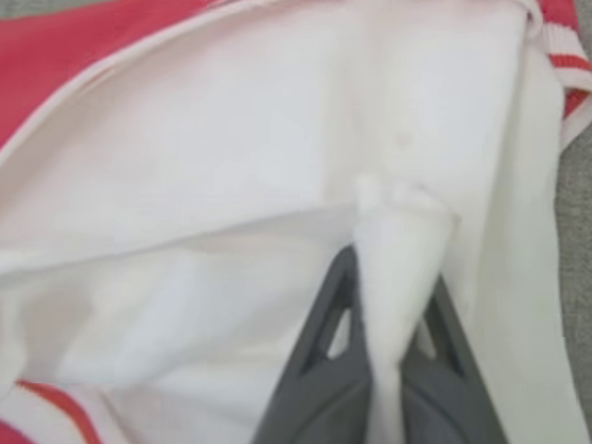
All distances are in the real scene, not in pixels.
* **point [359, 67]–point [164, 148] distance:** 3.8 cm
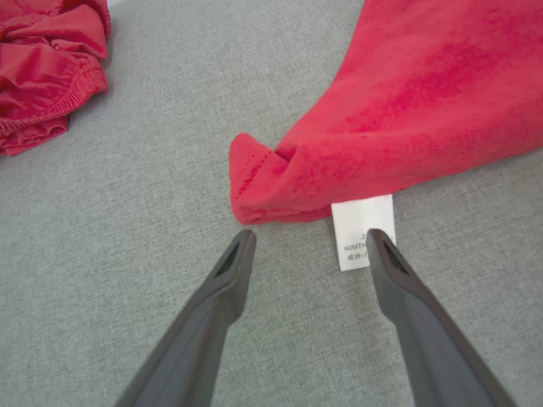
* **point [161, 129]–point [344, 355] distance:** 16.5 cm
